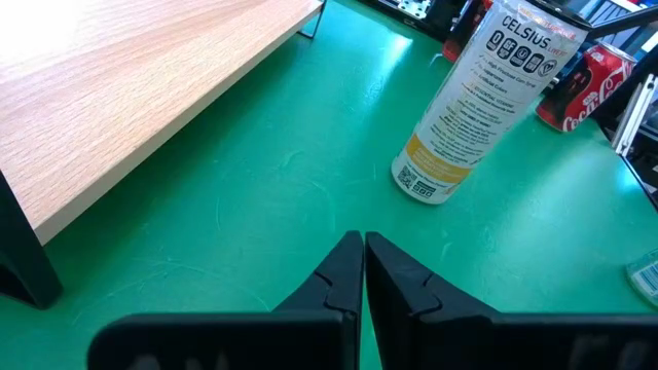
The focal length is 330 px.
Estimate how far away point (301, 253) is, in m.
0.215
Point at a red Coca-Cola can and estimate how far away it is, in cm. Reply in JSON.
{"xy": [599, 73], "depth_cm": 45.6}
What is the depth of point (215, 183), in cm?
23.1
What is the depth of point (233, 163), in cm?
25.1
